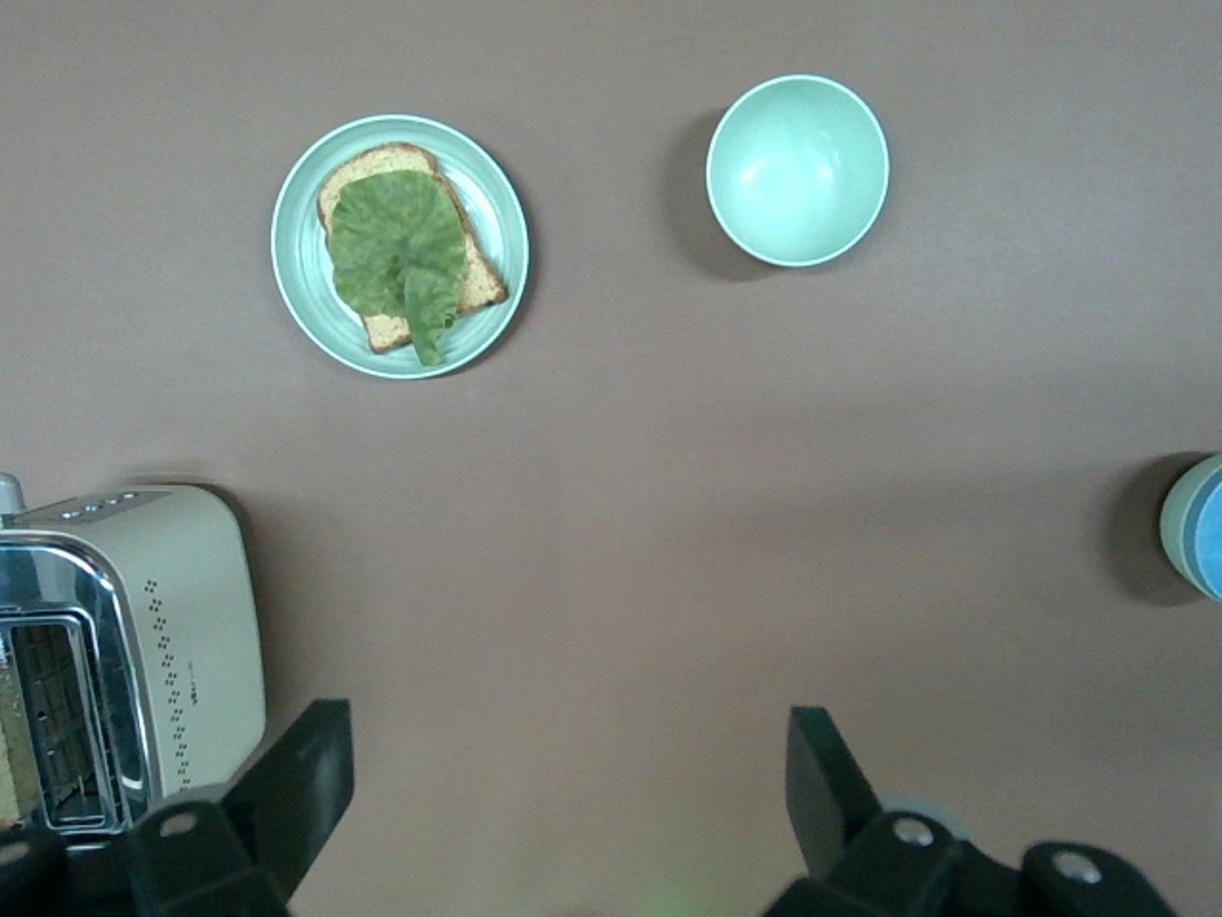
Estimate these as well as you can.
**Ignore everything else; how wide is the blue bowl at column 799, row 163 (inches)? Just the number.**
5.3

